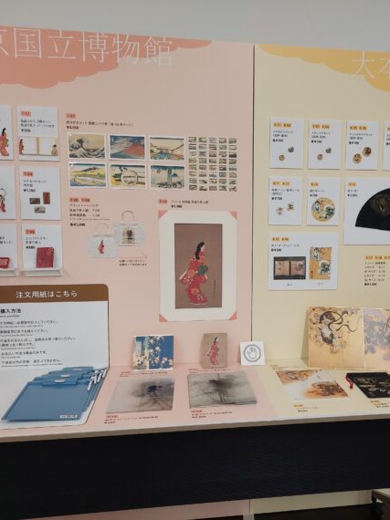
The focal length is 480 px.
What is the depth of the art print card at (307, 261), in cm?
215.0
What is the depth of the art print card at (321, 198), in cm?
213.3
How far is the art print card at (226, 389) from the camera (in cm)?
181.6
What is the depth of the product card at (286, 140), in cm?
207.9
